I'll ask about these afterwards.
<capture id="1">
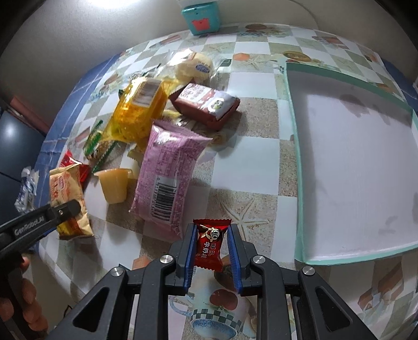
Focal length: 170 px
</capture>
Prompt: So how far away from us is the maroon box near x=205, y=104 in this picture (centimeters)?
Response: 17.3

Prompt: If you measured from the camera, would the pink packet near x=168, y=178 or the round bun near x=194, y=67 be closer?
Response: pink packet

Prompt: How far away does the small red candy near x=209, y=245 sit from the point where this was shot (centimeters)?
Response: 10.9

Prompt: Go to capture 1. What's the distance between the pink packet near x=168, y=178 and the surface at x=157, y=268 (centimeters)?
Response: 8.0

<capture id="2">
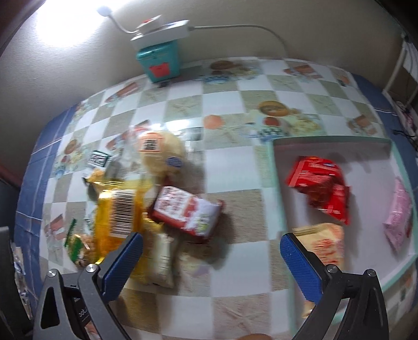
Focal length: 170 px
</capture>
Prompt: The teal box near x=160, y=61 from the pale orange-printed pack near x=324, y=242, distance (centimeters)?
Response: 39.3

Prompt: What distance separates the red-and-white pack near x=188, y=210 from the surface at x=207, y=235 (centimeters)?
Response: 3.3

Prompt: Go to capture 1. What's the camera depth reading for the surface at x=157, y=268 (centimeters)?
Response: 6.5

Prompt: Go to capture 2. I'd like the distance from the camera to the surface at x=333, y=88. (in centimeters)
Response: 26.7

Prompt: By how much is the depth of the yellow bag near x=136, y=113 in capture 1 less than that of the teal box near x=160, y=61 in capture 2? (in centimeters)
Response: 12.0

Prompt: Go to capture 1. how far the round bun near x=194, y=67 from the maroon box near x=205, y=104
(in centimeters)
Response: 7.4

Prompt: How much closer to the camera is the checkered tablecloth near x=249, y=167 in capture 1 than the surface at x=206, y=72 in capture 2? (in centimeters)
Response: 15.8

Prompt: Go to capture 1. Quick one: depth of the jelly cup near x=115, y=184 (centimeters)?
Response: 16.5

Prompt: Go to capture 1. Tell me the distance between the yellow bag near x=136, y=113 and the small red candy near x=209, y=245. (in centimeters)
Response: 14.7

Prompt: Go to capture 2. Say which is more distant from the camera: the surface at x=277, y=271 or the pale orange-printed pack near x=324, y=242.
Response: surface at x=277, y=271

